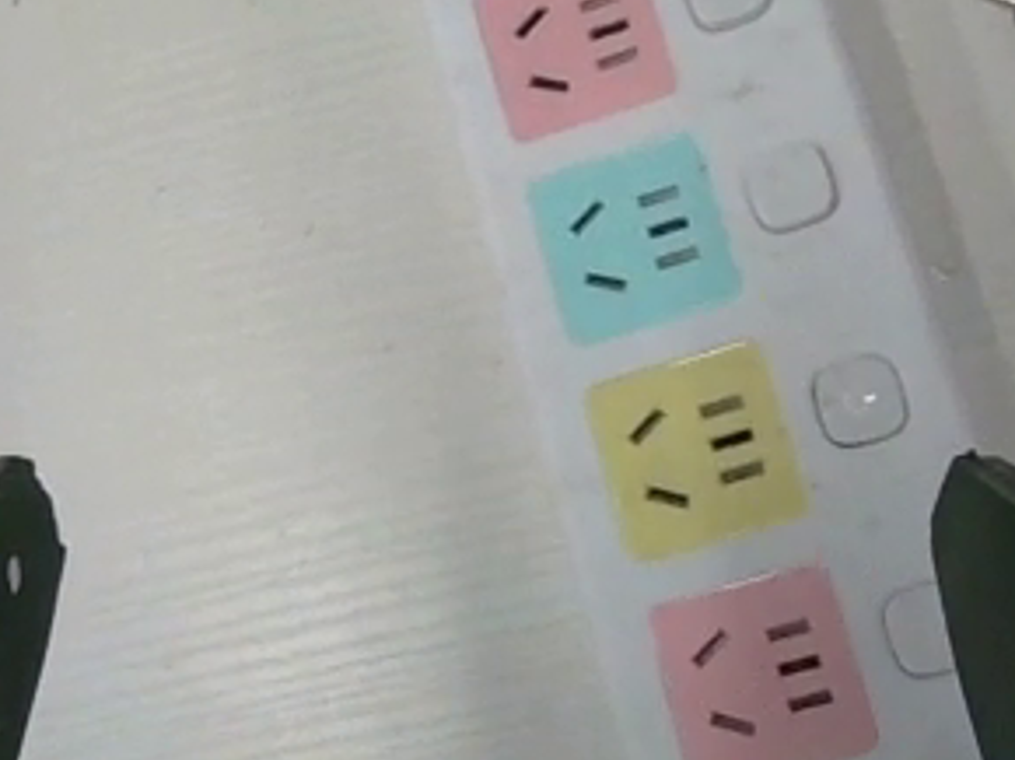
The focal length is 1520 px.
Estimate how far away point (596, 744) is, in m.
0.293
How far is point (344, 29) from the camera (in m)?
0.335
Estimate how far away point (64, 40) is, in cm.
35.2
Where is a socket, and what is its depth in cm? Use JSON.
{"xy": [624, 215], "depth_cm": 28.4}
